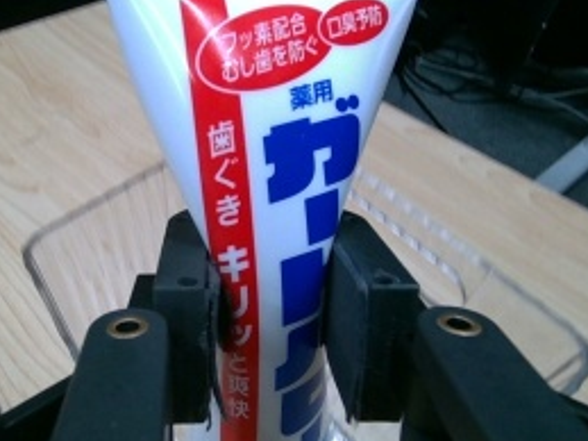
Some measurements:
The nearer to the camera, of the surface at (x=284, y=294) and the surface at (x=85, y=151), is the surface at (x=284, y=294).
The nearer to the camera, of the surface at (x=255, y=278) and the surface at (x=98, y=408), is the surface at (x=98, y=408).
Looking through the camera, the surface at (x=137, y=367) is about 2 inches away.
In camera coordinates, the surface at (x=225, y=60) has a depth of 3 inches.
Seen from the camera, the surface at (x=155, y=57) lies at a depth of 3 inches.
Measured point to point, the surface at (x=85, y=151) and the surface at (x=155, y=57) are 10 inches apart.
